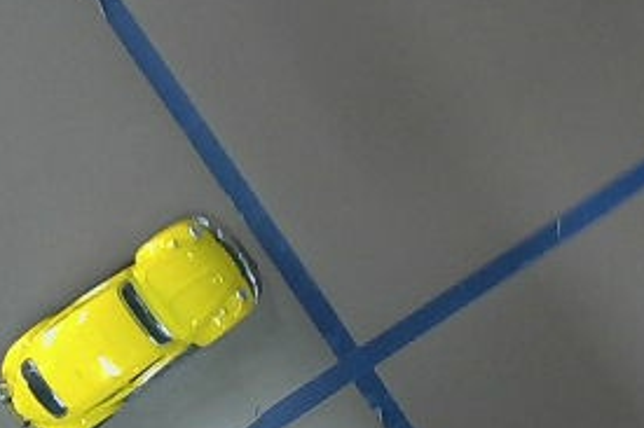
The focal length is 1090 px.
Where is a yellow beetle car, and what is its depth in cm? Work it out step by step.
Pixel: (188, 291)
Edge pixels: (11, 413), (239, 249)
Size in the image = √((239 − 11)² + (413 − 249)²) = 281 px
Real size ≈ 11.1 cm
Distance from the camera = focal length × real size / size in the image = 1090 × 11.1 / 281 = 43.1 cm
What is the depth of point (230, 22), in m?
0.44
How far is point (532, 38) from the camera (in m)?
0.44
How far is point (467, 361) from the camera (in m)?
0.45
